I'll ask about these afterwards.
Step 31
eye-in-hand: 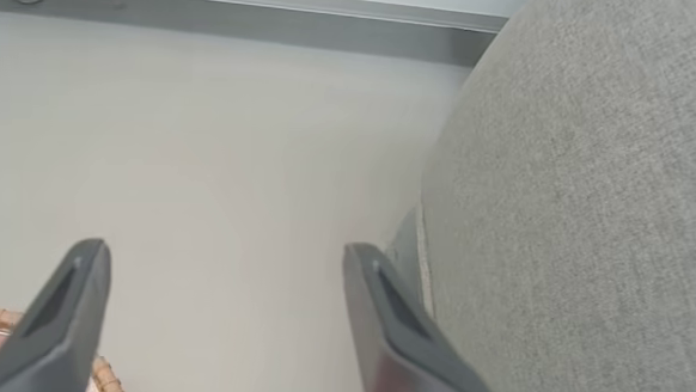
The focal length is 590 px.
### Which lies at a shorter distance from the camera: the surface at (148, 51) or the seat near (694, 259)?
the seat near (694, 259)

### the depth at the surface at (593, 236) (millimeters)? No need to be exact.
Depth: 237 millimetres.

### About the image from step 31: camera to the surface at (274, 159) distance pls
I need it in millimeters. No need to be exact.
About 569 millimetres from the camera.

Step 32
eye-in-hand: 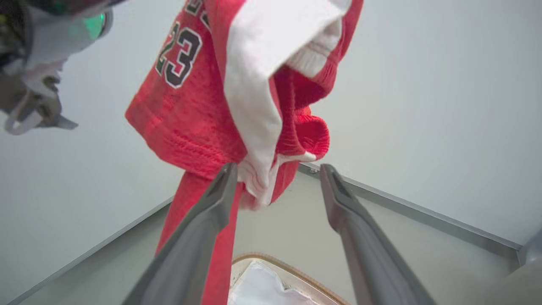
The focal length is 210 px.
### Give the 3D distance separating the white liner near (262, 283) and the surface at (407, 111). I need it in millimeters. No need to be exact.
My estimate is 541 millimetres.

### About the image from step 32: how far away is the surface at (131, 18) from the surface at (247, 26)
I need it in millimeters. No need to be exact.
Roughly 493 millimetres in a straight line.

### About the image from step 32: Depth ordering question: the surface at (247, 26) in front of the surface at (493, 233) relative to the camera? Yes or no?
Yes

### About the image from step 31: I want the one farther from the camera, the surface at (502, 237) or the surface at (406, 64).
That's the surface at (406, 64).

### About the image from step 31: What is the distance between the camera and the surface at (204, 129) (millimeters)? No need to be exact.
Around 573 millimetres.

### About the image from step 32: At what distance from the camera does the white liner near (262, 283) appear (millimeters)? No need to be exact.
It's roughly 429 millimetres from the lens.

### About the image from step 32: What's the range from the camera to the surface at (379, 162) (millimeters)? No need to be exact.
About 637 millimetres.

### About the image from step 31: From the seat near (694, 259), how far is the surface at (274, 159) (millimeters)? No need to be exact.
Somewhere around 407 millimetres.

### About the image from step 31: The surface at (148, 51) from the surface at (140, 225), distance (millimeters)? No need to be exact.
It's about 232 millimetres.

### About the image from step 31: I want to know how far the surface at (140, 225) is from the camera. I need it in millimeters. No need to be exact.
Close to 493 millimetres.

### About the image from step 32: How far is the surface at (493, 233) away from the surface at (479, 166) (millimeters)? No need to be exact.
Best guess: 210 millimetres.

